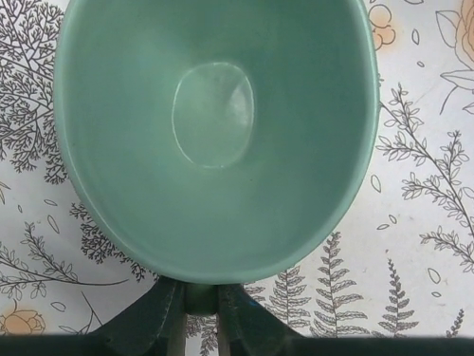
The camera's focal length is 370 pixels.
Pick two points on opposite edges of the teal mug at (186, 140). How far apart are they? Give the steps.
True size ≈ 8.6 cm
Opposite edges: (59, 140), (373, 140)
Apparent size = 373 − 59 = 314 px
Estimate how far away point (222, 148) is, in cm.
15.3
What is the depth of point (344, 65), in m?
0.11
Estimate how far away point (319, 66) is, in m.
0.11
